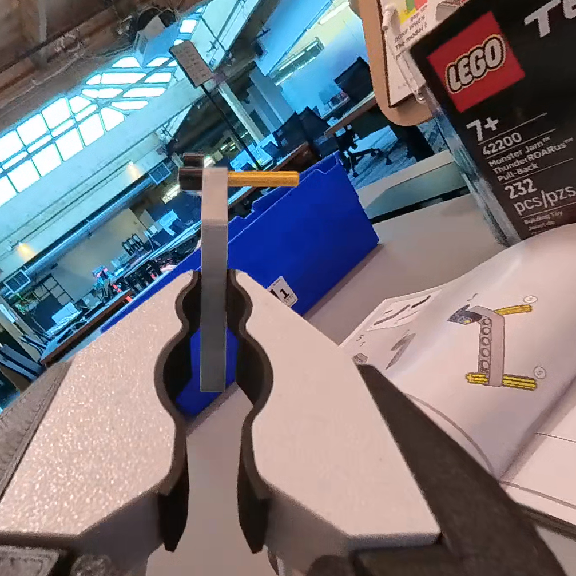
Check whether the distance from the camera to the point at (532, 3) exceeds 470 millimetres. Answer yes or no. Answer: no
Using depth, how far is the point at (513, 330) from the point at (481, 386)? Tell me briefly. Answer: Around 28 millimetres.
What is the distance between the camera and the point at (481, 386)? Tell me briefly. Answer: 176 millimetres or so.
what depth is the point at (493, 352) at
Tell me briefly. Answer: Close to 184 millimetres.
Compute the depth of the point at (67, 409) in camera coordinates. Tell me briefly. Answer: Close to 76 millimetres.
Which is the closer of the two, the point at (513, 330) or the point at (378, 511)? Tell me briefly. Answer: That would be the point at (378, 511).
